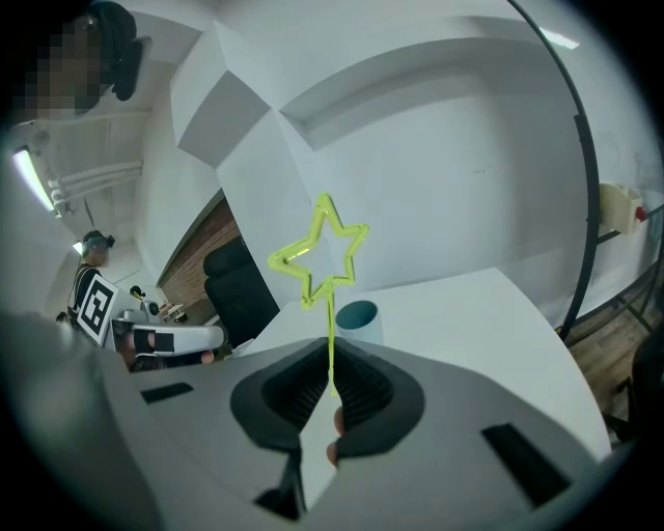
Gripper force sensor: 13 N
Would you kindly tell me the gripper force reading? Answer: 13 N
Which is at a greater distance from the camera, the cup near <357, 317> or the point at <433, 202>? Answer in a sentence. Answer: Checking the cup near <357, 317> against the point at <433, 202>, the farther from the camera turns out to be the point at <433, 202>.
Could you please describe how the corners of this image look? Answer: Dark, from fisheye vignetting
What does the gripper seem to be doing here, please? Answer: Holding a yellow-green star-shaped item
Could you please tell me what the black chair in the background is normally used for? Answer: Sitting on
